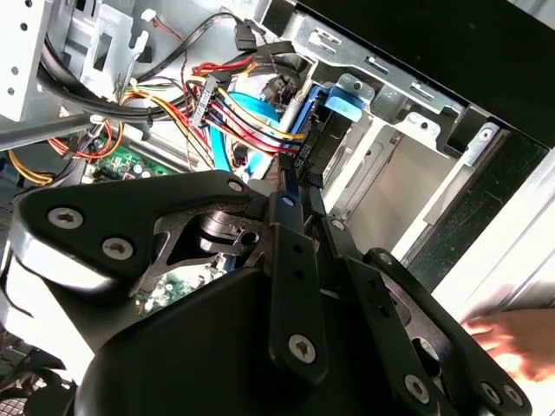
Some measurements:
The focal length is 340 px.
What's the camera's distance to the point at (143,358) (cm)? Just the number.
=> 5.8
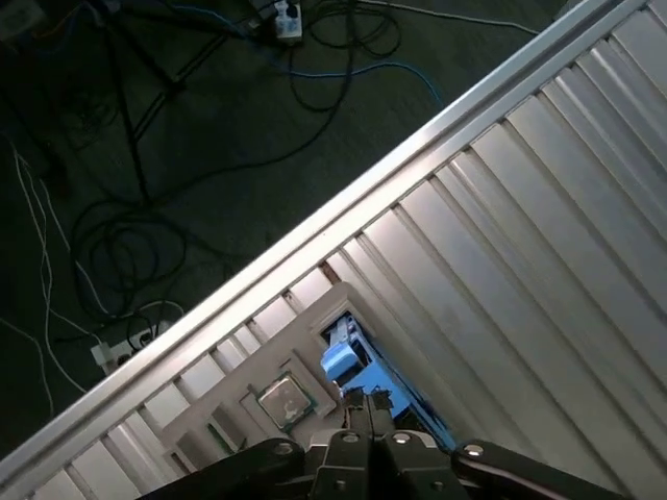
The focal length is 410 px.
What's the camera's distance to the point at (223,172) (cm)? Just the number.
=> 119.1
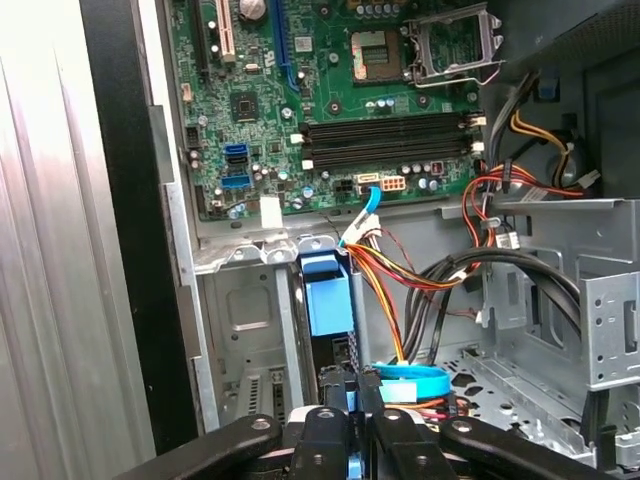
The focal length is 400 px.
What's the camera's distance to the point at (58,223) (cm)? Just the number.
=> 32.5
